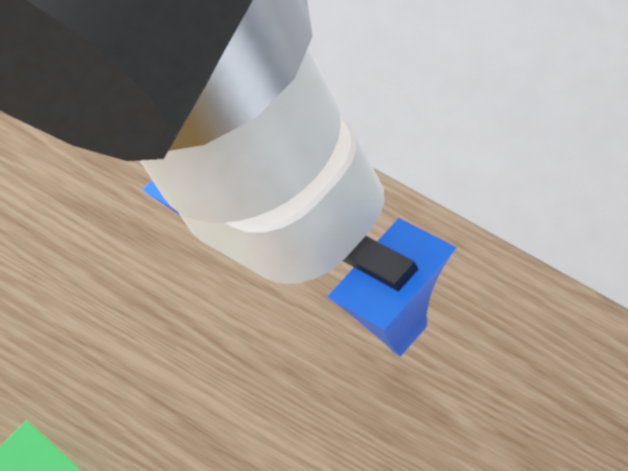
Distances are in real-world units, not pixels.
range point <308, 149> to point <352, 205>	3.1 cm.
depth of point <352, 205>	61.1 cm.
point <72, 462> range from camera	90.7 cm.
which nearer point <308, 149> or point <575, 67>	Point <308, 149>.
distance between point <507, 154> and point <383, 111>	14.5 cm.
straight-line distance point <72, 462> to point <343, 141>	36.1 cm.
